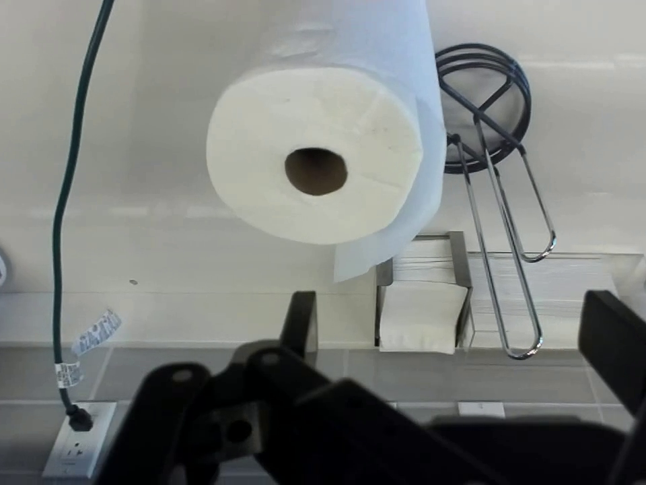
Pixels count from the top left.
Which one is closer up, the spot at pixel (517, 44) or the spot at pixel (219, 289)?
spot at pixel (517, 44)

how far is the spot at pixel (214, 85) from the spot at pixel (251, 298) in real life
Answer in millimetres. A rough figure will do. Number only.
417

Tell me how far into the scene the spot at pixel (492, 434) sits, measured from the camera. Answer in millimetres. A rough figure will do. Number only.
91

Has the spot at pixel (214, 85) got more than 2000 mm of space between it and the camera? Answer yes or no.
No.

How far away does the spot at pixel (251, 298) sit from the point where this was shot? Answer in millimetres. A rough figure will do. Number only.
906

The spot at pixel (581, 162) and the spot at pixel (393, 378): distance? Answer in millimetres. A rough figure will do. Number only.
430

